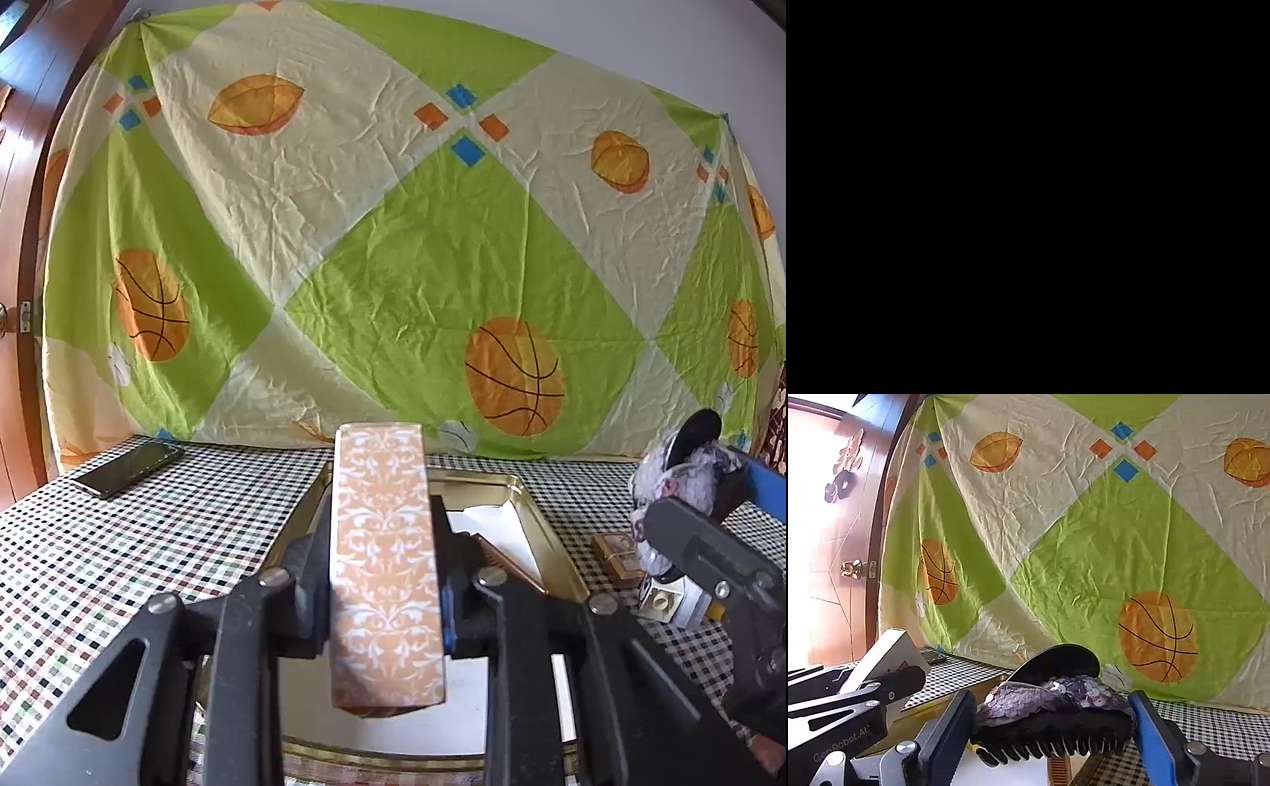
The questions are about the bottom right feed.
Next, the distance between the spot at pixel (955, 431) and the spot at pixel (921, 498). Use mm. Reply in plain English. The segment joining the spot at pixel (955, 431) and the spot at pixel (921, 498) has a length of 212 millimeters.
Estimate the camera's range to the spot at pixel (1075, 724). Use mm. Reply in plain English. The picture puts the spot at pixel (1075, 724) at a depth of 93 millimeters.
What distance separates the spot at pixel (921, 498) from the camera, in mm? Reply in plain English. As far as I can tell, the spot at pixel (921, 498) is 657 millimeters from the camera.
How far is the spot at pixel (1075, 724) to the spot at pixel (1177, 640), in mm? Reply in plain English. From the spot at pixel (1075, 724) to the spot at pixel (1177, 640) it is 393 millimeters.
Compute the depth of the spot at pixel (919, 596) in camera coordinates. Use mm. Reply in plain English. The depth of the spot at pixel (919, 596) is 668 millimeters.
